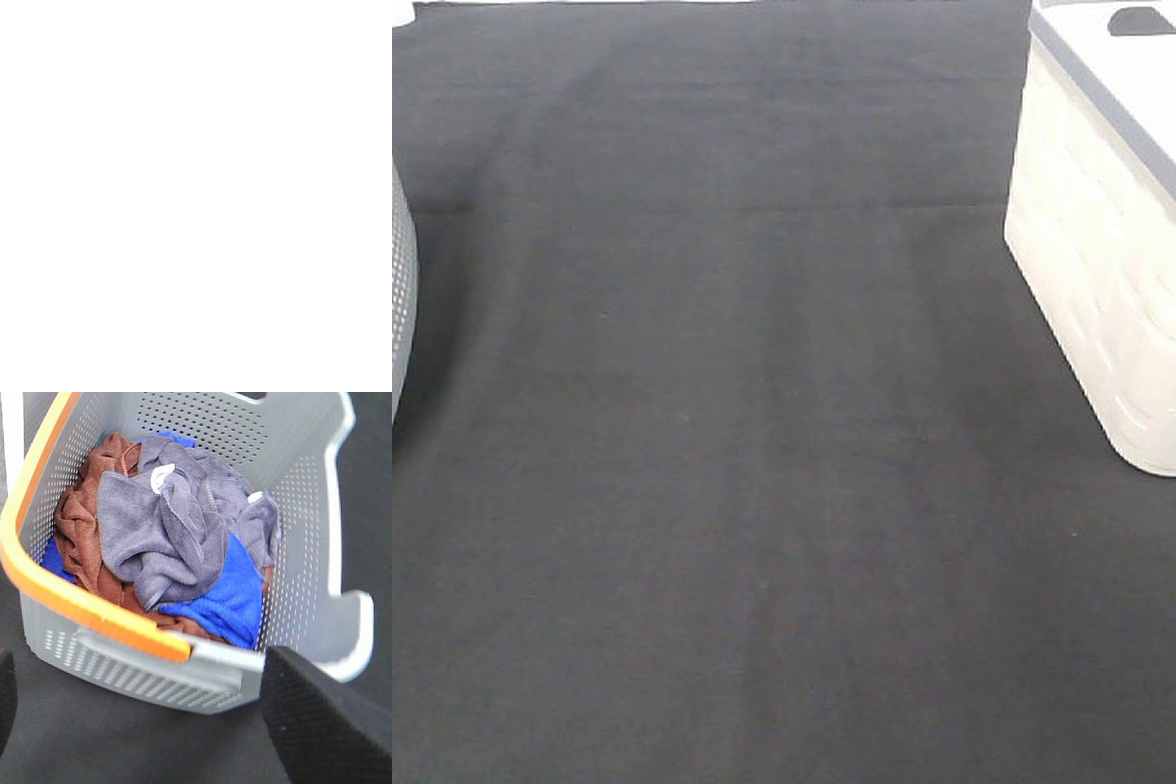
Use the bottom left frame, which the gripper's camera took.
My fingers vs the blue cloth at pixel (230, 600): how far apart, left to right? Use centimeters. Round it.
10 cm to the right
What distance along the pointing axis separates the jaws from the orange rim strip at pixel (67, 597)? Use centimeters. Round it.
12 cm
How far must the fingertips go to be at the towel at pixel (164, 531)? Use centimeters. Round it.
28 cm
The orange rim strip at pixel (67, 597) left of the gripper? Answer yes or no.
Yes
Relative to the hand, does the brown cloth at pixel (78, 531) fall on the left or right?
Left
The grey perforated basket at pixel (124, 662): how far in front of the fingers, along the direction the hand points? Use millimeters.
150 mm
